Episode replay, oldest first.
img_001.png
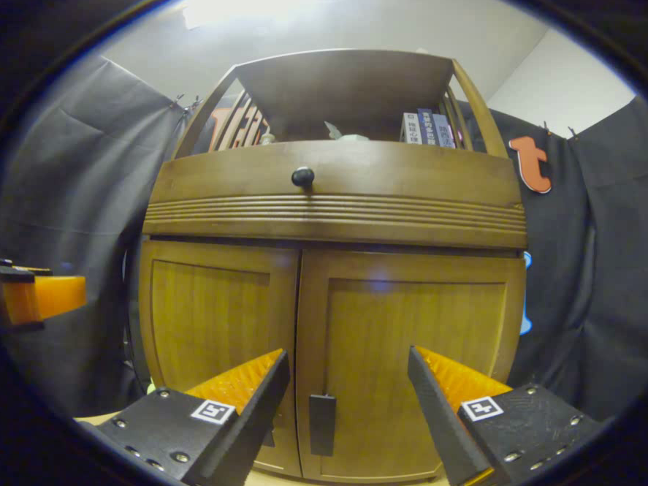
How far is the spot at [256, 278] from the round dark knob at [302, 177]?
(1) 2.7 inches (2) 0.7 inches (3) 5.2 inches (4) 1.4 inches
(3) 5.2 inches
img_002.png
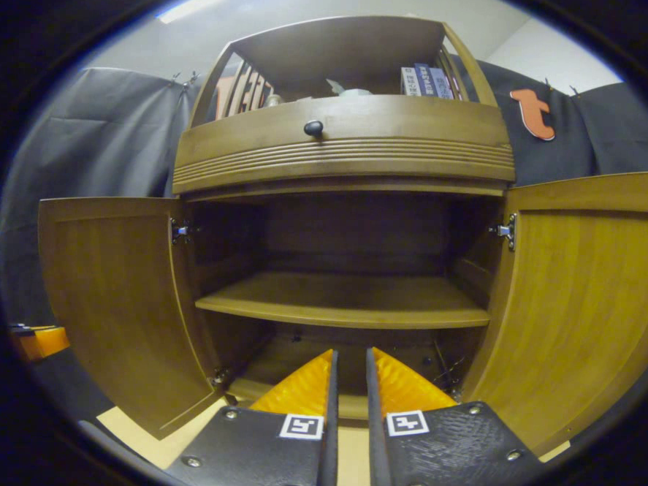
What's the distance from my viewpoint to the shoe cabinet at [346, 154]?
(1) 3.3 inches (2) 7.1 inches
(1) 3.3 inches
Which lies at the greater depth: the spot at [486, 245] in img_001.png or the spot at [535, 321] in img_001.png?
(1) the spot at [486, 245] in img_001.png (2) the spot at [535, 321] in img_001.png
(2) the spot at [535, 321] in img_001.png
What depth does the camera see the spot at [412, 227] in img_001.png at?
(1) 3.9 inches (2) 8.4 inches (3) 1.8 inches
(2) 8.4 inches
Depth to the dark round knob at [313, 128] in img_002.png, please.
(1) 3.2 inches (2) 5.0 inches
(1) 3.2 inches
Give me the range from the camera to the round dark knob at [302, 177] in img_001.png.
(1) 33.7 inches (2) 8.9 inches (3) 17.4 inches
(2) 8.9 inches
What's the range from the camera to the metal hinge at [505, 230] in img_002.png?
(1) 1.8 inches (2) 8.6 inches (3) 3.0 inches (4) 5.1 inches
(3) 3.0 inches
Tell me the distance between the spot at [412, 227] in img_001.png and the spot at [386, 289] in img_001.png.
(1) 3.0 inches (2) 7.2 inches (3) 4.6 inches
(1) 3.0 inches
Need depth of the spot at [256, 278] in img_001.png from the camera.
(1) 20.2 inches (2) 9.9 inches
(2) 9.9 inches
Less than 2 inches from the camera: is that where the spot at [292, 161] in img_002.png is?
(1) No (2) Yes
(1) No
